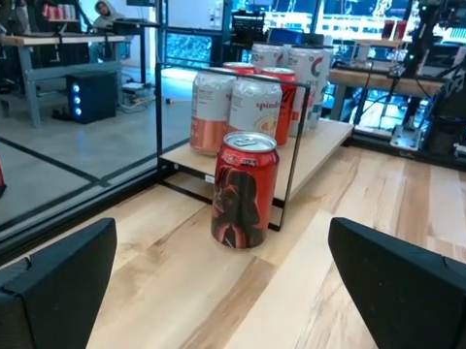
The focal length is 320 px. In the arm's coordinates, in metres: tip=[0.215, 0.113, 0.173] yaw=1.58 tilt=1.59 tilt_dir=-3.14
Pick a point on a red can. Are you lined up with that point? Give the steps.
Red can: at (245, 190)
Spot straight below the gripper: below the image
Gap right in the image ≈ 0.044 m
Gap up in the image ≈ 0.195 m
Image right, in the arm's axes = (cos(yaw), sin(yaw)) = (cos(1.58), sin(1.58)) = (-0.009, 1.000)
Image up, in the arm's axes = (-sin(yaw), cos(yaw)) = (-1.000, -0.009)
Move = gap right · image right + gap up · image up = 0.044 · (-0.009, 1.000) + 0.195 · (-1.000, -0.009) = (-0.195, 0.042) m
Goal = tip + move = (0.215, 0.113) + (-0.195, 0.042) = (0.020, 0.155) m
Distance to move = √((-0.195)² + 0.042²) = 0.199 m
Lined up (within 0.02 m)? 0.199 ≥ 0.02, so no
